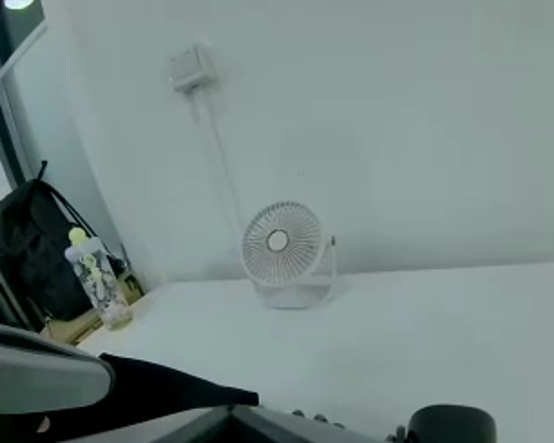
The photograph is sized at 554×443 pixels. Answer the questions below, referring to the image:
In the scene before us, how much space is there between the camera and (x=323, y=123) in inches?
21.92

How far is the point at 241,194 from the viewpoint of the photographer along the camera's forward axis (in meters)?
0.641

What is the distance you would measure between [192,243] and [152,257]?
14.6 cm

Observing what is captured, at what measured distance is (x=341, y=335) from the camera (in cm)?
37.0

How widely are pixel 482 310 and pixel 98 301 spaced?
70.5 cm

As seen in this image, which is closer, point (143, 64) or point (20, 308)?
point (143, 64)

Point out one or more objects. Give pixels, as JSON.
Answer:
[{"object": "dryer", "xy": [451, 436]}]

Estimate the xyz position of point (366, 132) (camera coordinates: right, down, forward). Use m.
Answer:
(0.176, -0.177, 0.541)

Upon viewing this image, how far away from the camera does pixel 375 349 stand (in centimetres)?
32.6

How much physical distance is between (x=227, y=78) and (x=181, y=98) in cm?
11.8

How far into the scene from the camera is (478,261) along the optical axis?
0.535 m

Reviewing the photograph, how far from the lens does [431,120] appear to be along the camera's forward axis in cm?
50.5

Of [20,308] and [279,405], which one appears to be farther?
[20,308]

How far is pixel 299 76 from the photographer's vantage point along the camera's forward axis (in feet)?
1.774

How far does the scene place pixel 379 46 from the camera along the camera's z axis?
0.491 m

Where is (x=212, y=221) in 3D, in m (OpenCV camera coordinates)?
(-0.160, -0.003, 0.677)

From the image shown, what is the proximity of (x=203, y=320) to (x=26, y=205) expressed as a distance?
59.9cm

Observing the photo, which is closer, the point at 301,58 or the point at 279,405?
the point at 279,405
